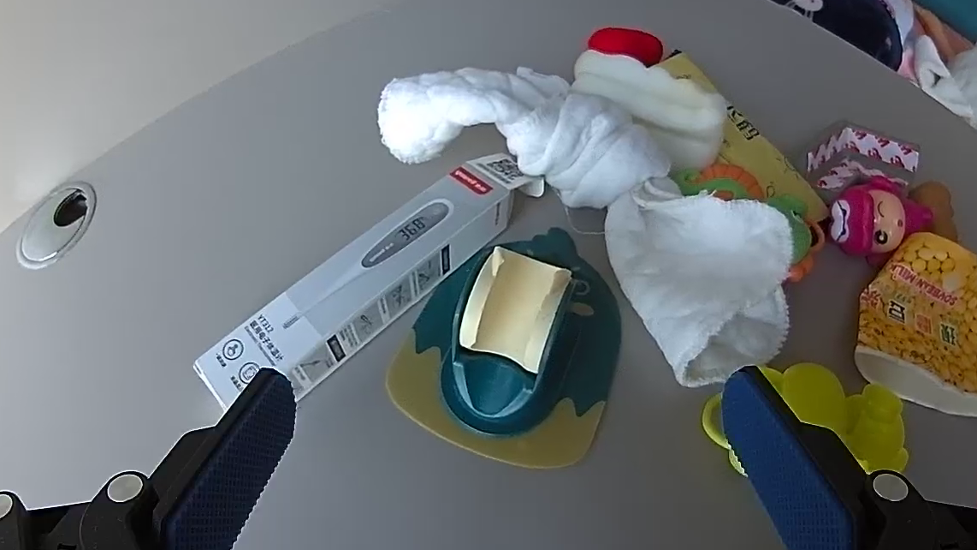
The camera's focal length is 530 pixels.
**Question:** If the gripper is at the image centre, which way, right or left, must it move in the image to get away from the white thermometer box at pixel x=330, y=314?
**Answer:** right

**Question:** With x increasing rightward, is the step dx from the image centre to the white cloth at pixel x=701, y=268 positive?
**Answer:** yes

